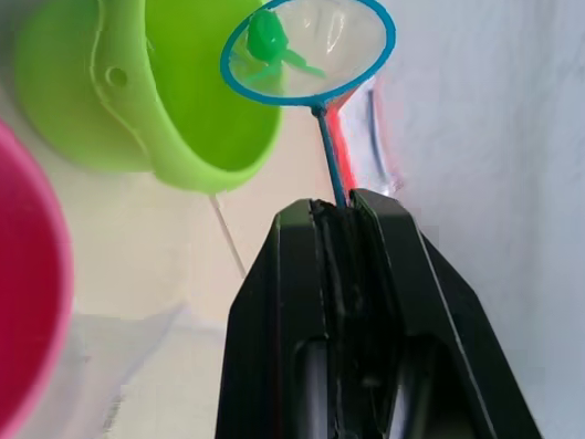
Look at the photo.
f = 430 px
Range to the green fish at column 270, row 43 (cm)? Reply in plain English.
Measured from the camera, the green fish at column 270, row 43 is 17.8 cm away.
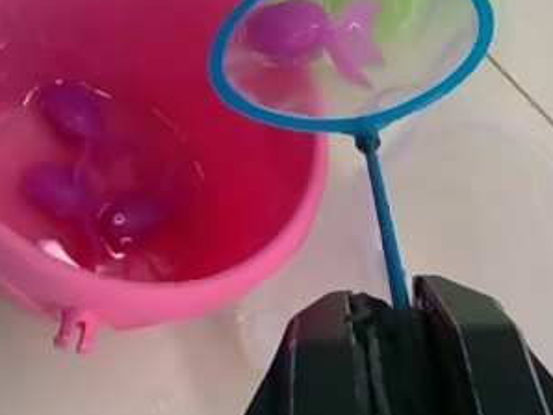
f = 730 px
Range to the spot at pixel column 149, row 128 (cm)? Reply in plain English.
Measured from the camera, the spot at pixel column 149, row 128 is 26.0 cm away.
